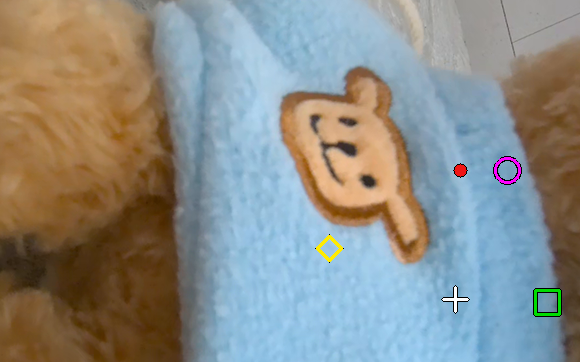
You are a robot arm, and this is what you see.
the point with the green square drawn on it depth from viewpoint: 106 mm
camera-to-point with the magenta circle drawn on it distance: 110 mm
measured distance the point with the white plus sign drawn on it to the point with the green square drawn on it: 22 mm
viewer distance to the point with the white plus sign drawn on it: 101 mm
